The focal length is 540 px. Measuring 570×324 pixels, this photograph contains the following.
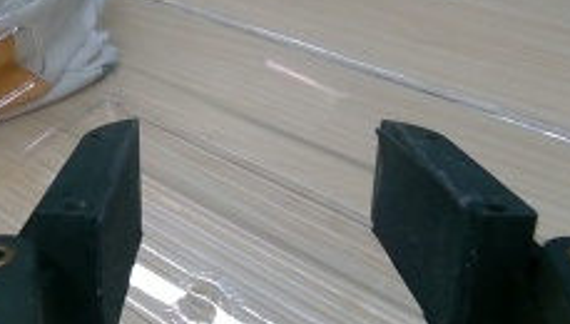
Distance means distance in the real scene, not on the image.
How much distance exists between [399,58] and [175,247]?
191 millimetres

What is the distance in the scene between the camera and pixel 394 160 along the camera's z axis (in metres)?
0.098

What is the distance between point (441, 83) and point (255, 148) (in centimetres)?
12.3

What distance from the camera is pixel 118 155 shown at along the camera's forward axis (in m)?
0.087

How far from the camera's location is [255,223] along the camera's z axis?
0.807ft

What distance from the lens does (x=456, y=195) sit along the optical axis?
8.0 cm

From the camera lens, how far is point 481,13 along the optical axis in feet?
1.277

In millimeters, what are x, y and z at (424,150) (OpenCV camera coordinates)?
(22, -2, 92)

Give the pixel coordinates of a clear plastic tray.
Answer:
(434, 115)

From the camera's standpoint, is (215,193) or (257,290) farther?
(215,193)

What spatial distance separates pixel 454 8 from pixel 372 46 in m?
0.082

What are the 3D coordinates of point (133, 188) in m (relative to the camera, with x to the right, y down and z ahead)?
(-0.026, 0.005, 0.092)

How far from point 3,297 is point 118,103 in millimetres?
255

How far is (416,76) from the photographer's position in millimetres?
332

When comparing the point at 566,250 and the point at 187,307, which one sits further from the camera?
the point at 187,307

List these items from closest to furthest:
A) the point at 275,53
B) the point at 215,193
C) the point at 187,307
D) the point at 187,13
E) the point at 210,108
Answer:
1. the point at 187,307
2. the point at 215,193
3. the point at 210,108
4. the point at 275,53
5. the point at 187,13

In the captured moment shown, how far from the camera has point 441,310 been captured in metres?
0.084

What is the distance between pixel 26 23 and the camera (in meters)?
0.250
